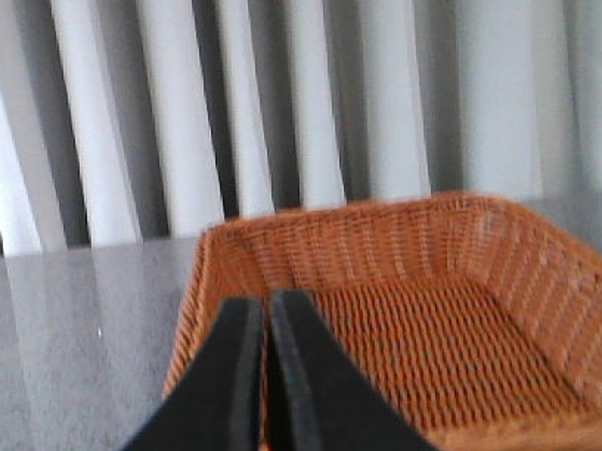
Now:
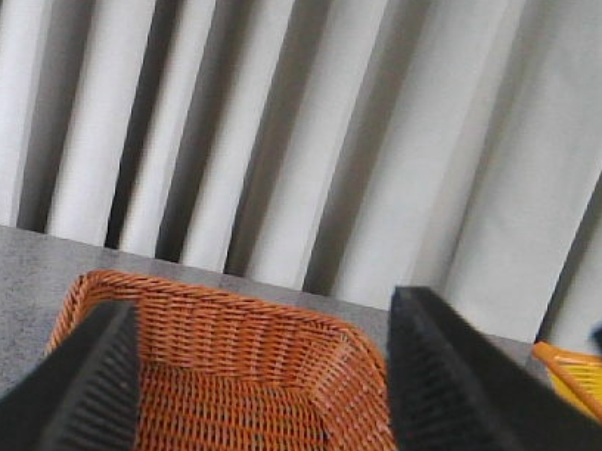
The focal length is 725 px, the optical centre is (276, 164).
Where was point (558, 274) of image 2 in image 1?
out of view
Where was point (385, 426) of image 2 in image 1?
[547, 258]
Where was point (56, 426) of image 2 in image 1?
on the gripper
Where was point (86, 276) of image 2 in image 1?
[208, 232]
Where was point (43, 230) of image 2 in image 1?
[167, 232]
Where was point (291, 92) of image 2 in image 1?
[346, 16]
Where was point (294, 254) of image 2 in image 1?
[410, 172]
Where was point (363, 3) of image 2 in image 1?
out of view
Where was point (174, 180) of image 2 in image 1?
[268, 143]
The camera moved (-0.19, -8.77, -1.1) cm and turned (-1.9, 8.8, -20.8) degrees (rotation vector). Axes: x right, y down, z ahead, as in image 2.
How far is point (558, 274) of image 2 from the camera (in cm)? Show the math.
In image 1: out of view, so can't triangulate
Depth ≈ 80.5 cm
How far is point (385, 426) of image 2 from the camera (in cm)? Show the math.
In image 1: (547, 258)
Lens distortion: small
Without the rotation = (547, 258) rotated by (1.9, -8.8, 20.8) degrees = (384, 297)
Parallax in y = 297 - 426 = -129 px
Pixels from centre = 297 - 164 = 133 px
Depth = (focal length · move down - pixels from centre · move ahead) / parallax = (725 · (-8.77) - 133 · (-1.1)) / (-129) = (-6358.25 - (-146.3)) / (-129) = -6211.95 / (-129) = 48.2 cm
